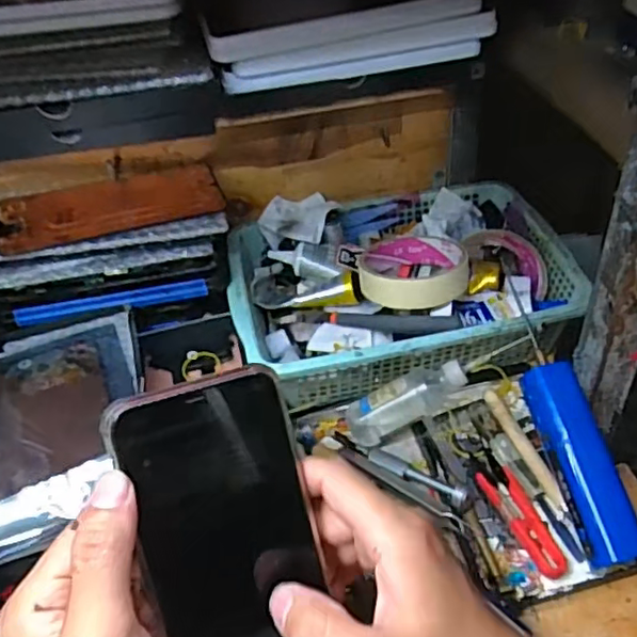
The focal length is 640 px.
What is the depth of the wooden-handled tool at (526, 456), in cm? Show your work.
Edges: (488, 390), (565, 512)
Physical size across the line of sight ≈ 10.3 cm
Apparent size = √((565 - 488)² + (512 - 390)²) = 144 px
Depth = focal length · physical size / apparent size = 640 · 10.3 / 144 = 45.8 cm
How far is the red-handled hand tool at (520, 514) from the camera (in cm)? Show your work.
Edges: (475, 461), (561, 577)
Physical size across the line of sight ≈ 9.7 cm
Apparent size = √((561 - 475)² + (577 - 461)²) = 144 px
Depth = focal length · physical size / apparent size = 640 · 9.7 / 144 = 43.1 cm
